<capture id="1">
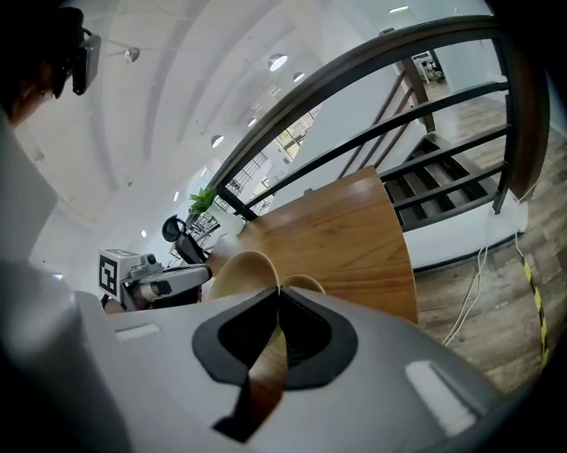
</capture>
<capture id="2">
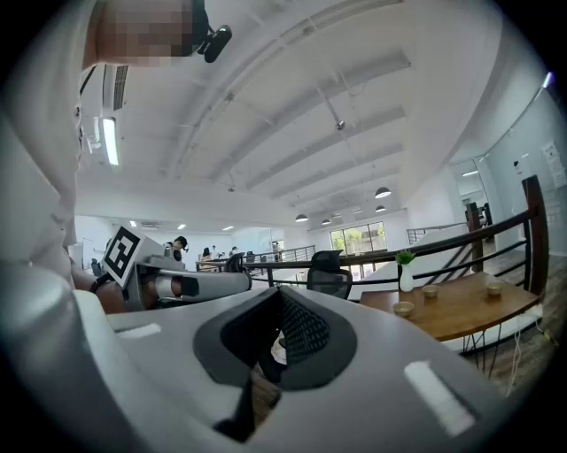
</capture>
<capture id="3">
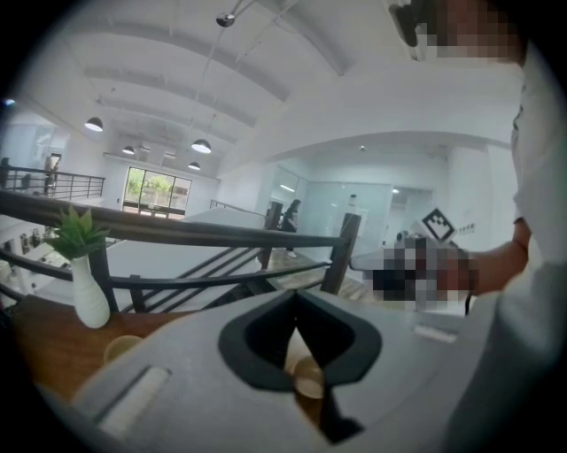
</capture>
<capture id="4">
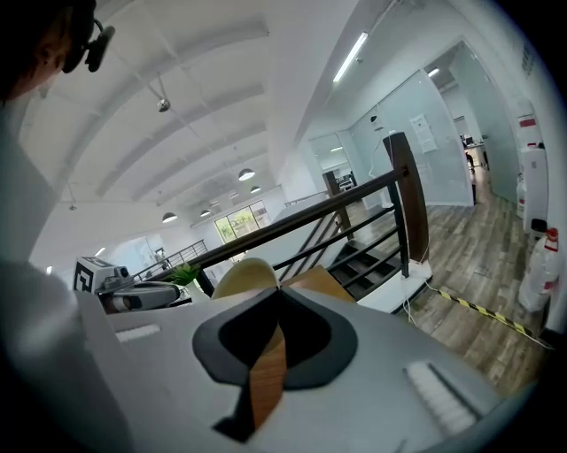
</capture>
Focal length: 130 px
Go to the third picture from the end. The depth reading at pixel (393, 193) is 562cm.
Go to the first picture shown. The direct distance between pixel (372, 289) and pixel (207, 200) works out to 66cm.
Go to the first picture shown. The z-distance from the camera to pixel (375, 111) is 110cm.
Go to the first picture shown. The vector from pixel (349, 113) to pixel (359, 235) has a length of 181cm.
